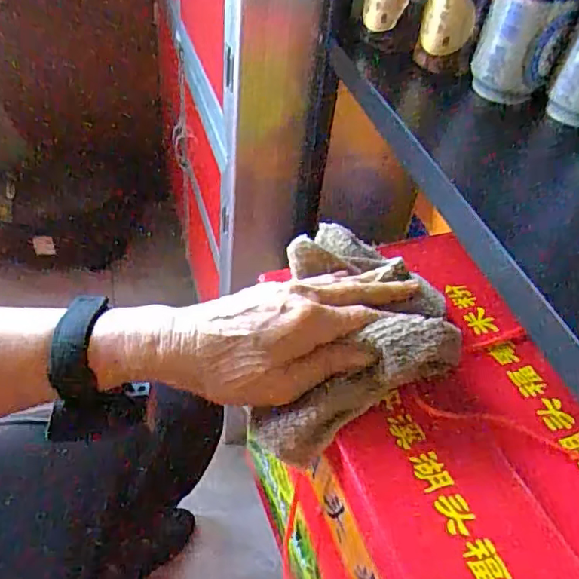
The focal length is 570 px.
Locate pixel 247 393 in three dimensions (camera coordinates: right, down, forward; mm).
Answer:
(-26, 62, 341)

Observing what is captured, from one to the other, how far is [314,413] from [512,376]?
0.482 ft

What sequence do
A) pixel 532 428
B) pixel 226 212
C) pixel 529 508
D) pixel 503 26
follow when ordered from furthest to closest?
pixel 226 212 → pixel 503 26 → pixel 532 428 → pixel 529 508

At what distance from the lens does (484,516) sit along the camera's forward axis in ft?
1.060

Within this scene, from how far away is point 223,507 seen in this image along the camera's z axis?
1043mm

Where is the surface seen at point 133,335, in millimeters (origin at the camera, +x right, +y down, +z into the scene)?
(-96, 28, 343)

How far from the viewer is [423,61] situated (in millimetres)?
547

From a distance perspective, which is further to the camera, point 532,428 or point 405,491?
point 532,428

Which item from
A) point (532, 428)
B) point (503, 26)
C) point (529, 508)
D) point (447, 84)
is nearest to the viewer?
point (529, 508)

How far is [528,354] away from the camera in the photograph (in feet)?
1.330

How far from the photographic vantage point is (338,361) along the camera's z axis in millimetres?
352

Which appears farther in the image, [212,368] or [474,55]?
[474,55]

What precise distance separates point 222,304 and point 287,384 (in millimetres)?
66

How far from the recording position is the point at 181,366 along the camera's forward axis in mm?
336

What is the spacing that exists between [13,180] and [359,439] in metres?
1.133

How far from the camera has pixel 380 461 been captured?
341 mm

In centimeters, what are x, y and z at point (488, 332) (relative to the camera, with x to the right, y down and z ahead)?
(14.4, 3.1, 42.0)

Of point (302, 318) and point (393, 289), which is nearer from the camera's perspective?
point (302, 318)

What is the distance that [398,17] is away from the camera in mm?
540

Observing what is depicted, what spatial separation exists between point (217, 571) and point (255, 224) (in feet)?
1.992

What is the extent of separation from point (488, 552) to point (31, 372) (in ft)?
0.921

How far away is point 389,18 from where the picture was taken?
540mm

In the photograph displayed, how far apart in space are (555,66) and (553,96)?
24 millimetres
